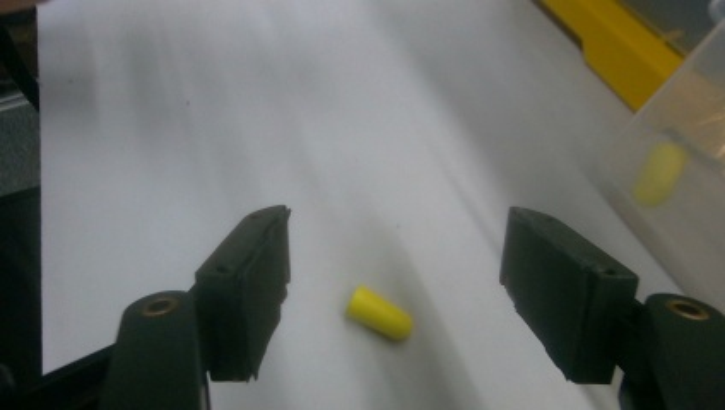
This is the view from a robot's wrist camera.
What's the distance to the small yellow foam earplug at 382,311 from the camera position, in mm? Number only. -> 133
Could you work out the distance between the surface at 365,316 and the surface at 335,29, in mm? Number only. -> 168
